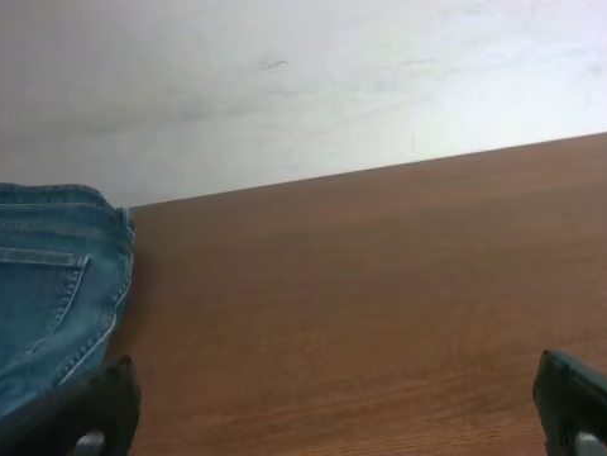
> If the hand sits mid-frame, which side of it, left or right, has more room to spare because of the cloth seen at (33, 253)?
Right
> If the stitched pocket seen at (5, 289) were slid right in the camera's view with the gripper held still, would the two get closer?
Yes
